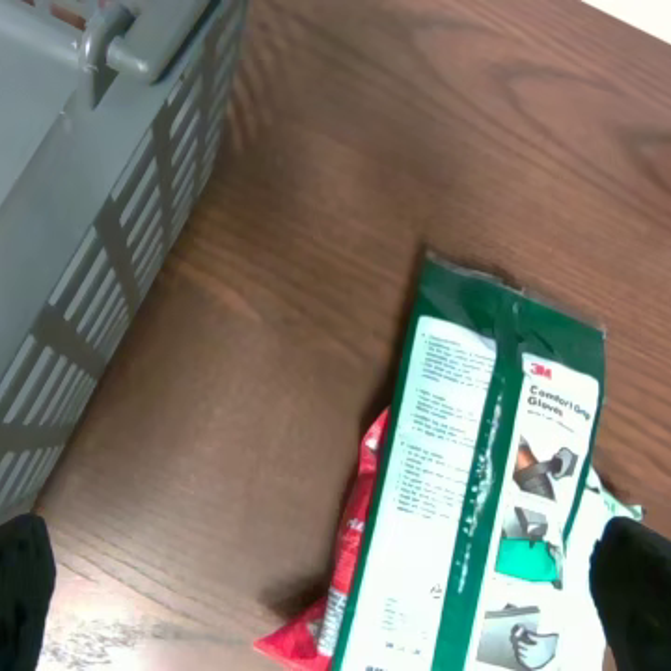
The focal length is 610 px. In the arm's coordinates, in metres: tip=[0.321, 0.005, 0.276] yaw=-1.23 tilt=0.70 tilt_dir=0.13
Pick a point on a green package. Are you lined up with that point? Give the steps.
Green package: at (455, 604)
Spot straight below the gripper: (232, 493)
Error right in the picture ≈ 0.121 m
Error up in the picture ≈ -0.057 m
Picture right, in the arm's axes = (cos(yaw), sin(yaw)) = (cos(-1.23), sin(-1.23)) = (0.334, -0.942)
Picture up, in the arm's axes = (-sin(yaw), cos(yaw)) = (0.942, 0.334)
Move = error right × picture right + error up × picture up = 0.121 × (0.334, -0.942) + (-0.057) × (0.942, 0.334) = (-0.013, -0.133) m
Goal = tip + move = (0.321, 0.005) + (-0.013, -0.133) = (0.308, -0.128) m
Distance to move = √((-0.013)² + (-0.133)²) = 0.134 m
Lined up (within 0.02 m)? 0.134 ≥ 0.02, so no
